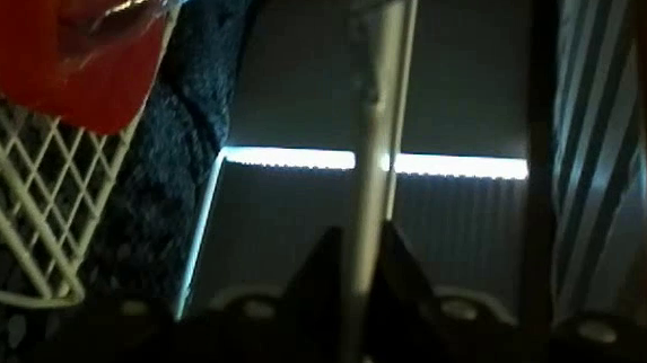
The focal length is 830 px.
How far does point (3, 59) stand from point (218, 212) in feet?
4.935

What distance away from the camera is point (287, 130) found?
1.919 m

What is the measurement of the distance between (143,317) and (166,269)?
1.438 metres

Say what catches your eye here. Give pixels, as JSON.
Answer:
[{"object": "white coat hanger", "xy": [369, 203]}]

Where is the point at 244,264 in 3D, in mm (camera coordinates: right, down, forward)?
(-169, 176, 1754)

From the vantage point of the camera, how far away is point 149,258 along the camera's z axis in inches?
56.74

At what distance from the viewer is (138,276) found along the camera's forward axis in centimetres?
138.8

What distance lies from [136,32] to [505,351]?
0.289 meters

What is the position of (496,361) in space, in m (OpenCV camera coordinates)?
(0.022, 0.024, 0.113)

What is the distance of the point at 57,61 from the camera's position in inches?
12.87

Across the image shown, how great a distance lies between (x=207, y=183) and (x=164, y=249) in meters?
0.268

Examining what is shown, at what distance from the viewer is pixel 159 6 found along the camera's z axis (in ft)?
1.227

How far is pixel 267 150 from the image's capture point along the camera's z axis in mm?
1892

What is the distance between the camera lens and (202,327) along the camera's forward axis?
11.8 centimetres

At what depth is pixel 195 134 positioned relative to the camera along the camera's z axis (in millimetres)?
1648
